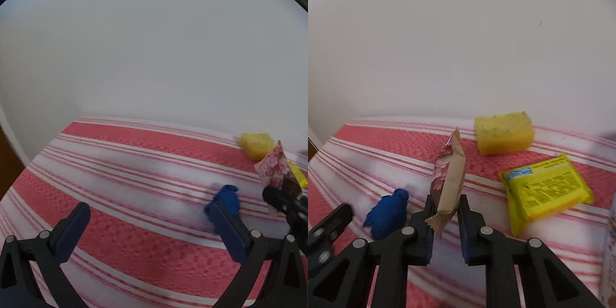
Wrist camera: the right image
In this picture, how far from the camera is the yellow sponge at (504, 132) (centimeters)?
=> 19.0
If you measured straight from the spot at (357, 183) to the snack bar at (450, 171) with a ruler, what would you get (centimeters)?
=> 18.9
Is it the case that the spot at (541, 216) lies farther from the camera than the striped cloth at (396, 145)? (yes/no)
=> No
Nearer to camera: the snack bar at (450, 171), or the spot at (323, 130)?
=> snack bar at (450, 171)
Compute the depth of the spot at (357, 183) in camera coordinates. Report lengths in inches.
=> 8.1
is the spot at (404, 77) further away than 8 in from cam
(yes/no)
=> Yes
